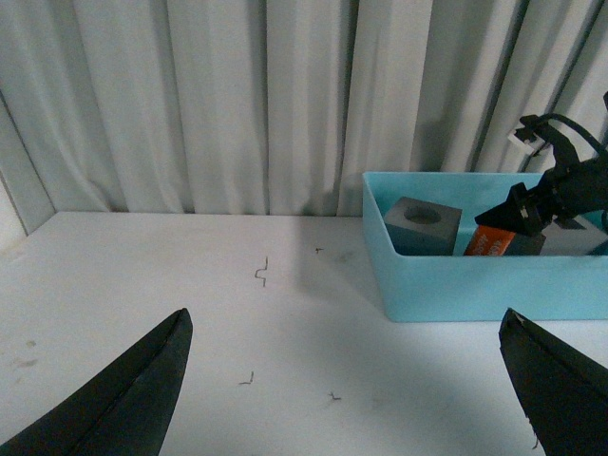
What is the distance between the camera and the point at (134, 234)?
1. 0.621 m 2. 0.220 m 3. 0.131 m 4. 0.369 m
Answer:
1
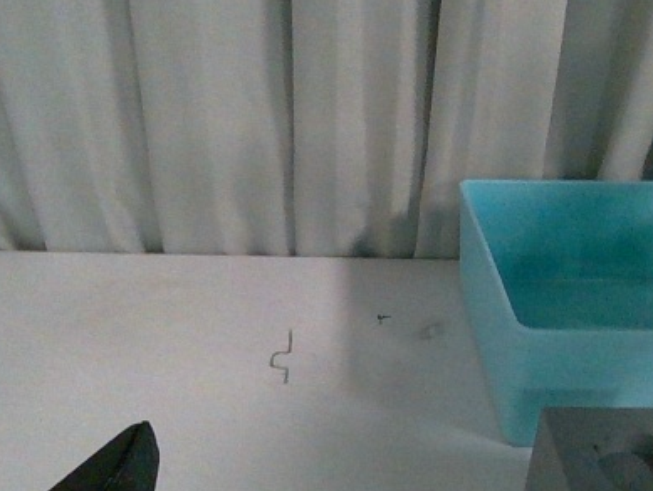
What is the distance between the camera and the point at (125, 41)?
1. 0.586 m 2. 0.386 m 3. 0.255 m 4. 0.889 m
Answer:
1
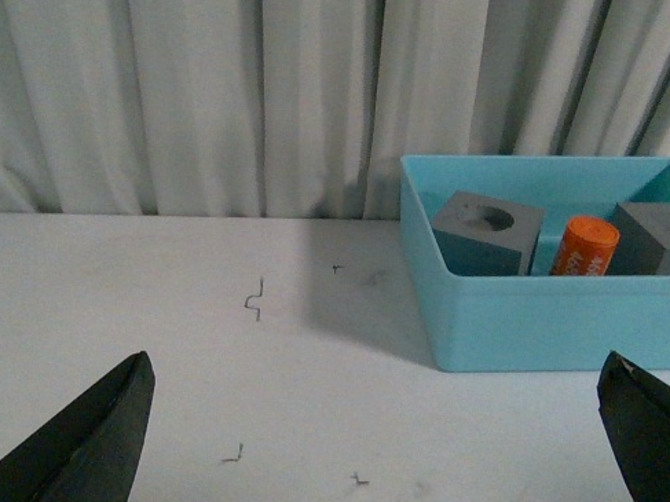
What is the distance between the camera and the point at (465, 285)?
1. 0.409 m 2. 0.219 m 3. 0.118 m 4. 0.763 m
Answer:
1
